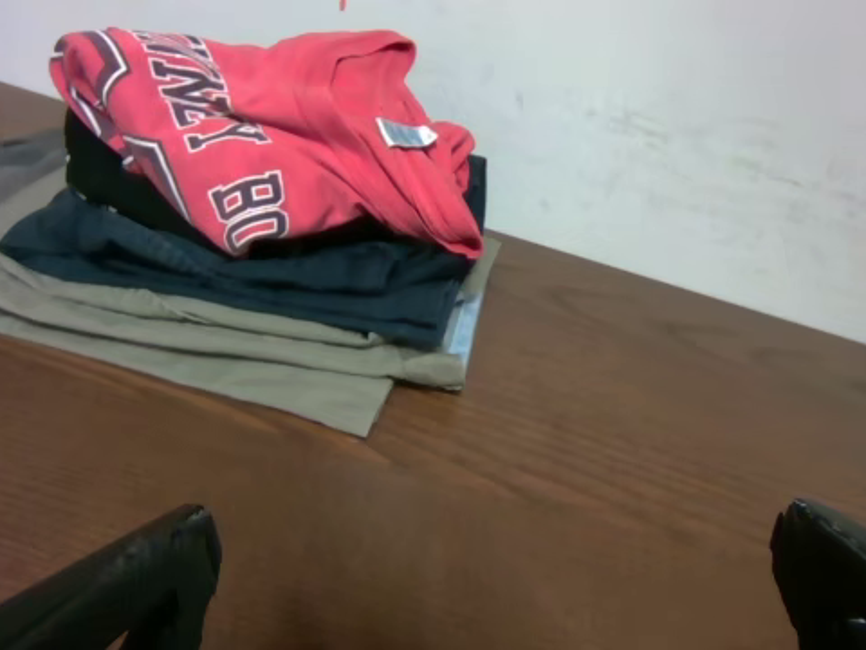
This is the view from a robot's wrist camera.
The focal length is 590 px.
the white tag at column 405, row 136 left or right of hand: left
tool tip to the cloth at column 264, row 152: 0.313 meters
remaining stroke from the fingertips to the white tag at column 405, row 136: 0.325 meters
